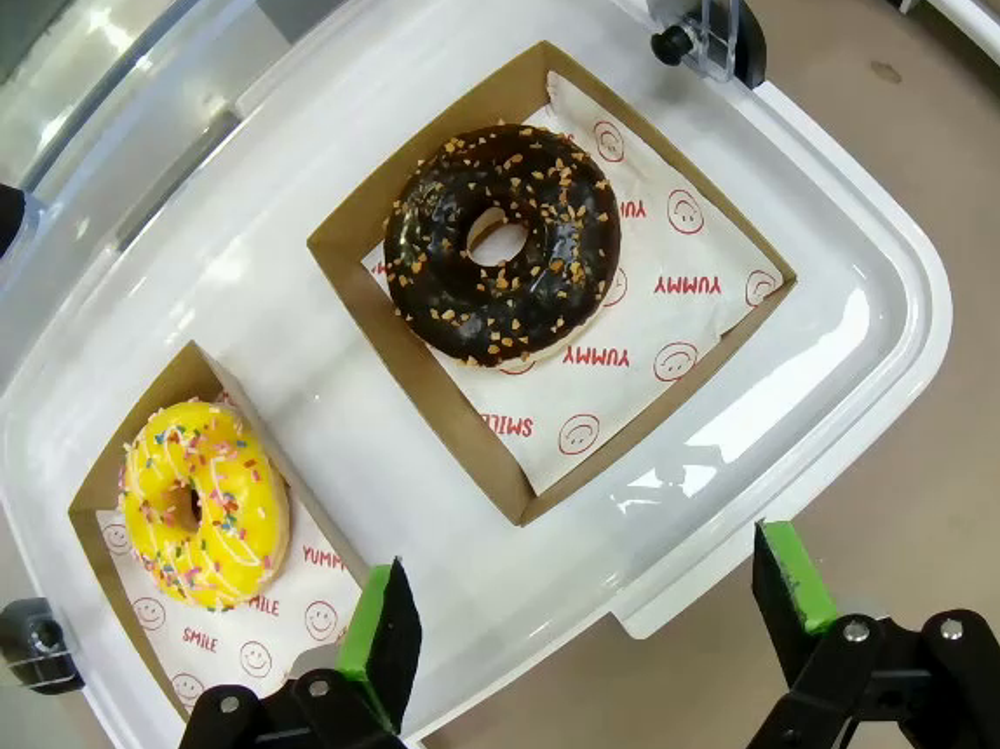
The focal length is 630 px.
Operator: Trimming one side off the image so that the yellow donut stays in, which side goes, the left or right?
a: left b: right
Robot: b
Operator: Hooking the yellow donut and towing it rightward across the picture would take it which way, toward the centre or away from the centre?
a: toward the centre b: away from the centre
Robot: a
